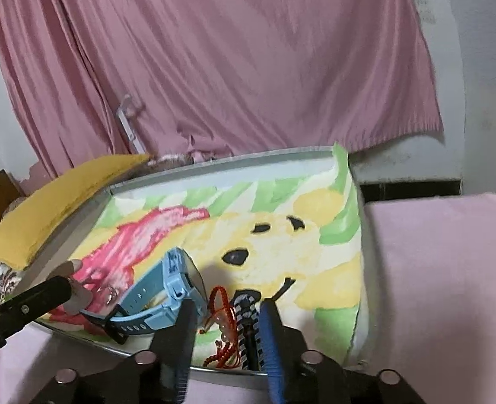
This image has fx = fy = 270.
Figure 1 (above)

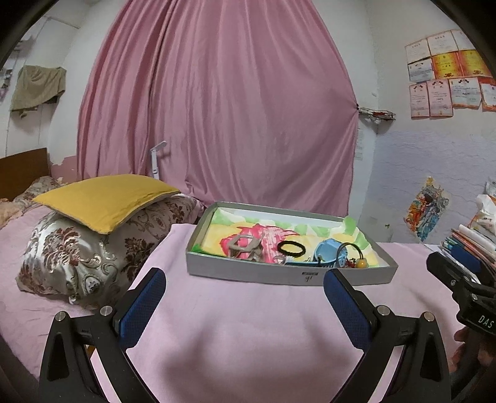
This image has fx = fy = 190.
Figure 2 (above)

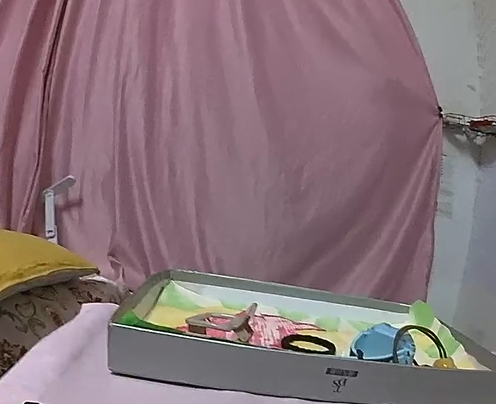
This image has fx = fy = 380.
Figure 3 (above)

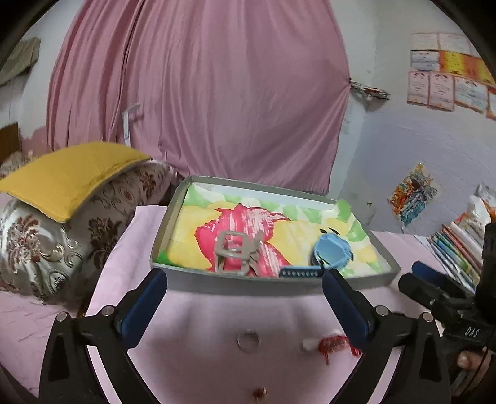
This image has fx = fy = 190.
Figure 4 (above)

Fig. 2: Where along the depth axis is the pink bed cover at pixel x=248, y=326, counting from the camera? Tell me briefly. Around 7.0 in.
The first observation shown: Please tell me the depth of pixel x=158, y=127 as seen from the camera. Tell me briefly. It's roughly 53.6 in from the lens.
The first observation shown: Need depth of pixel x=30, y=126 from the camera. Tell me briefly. Its depth is about 55.1 in.
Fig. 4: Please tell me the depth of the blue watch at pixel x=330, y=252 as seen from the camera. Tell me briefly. About 9.6 in.
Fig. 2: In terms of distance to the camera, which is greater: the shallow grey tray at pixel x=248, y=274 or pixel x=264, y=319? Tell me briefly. I'd go with the shallow grey tray at pixel x=248, y=274.
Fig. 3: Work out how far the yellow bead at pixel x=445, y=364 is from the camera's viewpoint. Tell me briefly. Approximately 10.3 in.
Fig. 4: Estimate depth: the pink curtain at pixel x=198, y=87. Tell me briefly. That's 39.5 in.
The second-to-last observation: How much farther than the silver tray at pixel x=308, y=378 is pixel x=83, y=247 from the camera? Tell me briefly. It's 46.0 in farther away.
